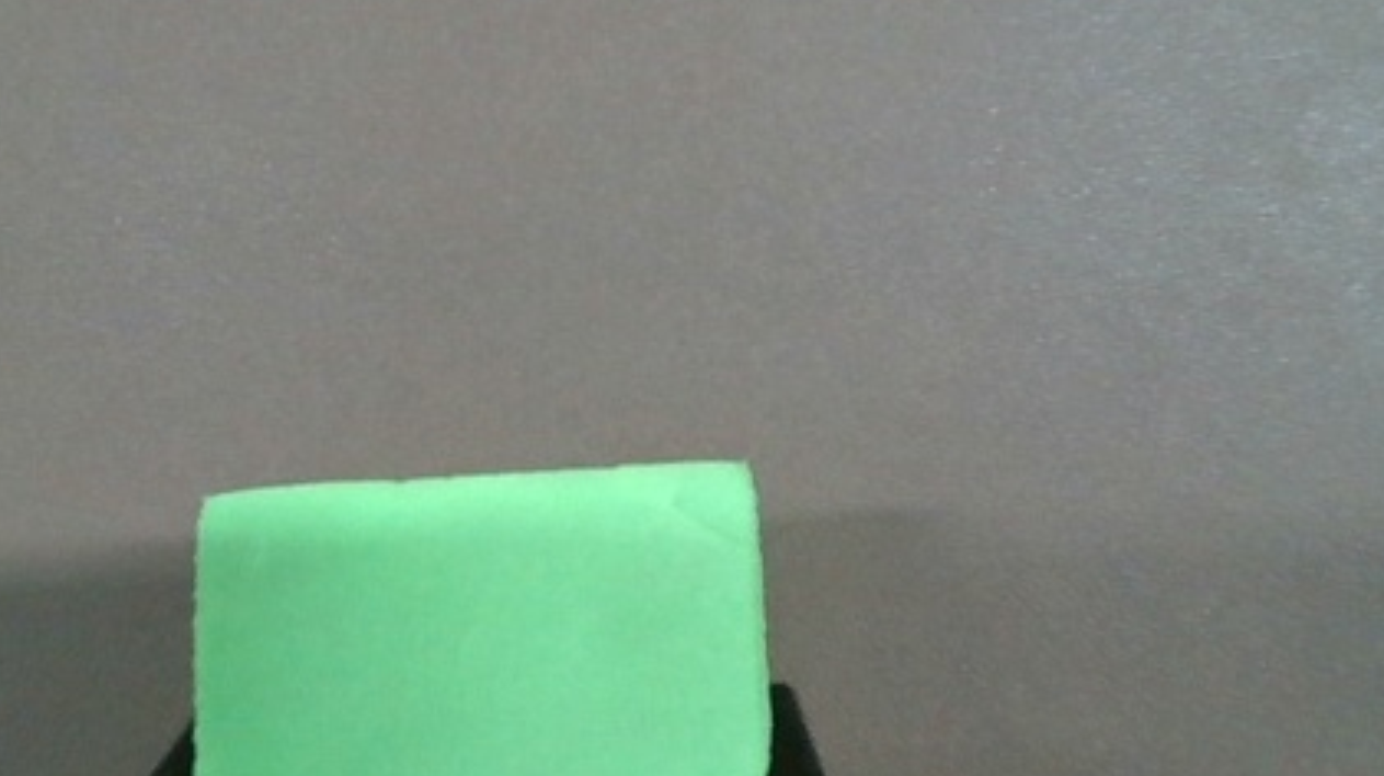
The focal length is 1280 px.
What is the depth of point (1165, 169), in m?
0.186
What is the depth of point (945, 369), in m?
0.187
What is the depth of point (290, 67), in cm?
20.2
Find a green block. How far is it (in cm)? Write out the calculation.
Pixel: (488, 692)
Opposite edges: (198, 759), (764, 759)
Size in the image = 764 - 198 = 566 px
Actual size ≈ 5.6 cm
Distance from the camera = focal length × actual size / size in the image = 1280 × 5.6 / 566 = 12.7 cm
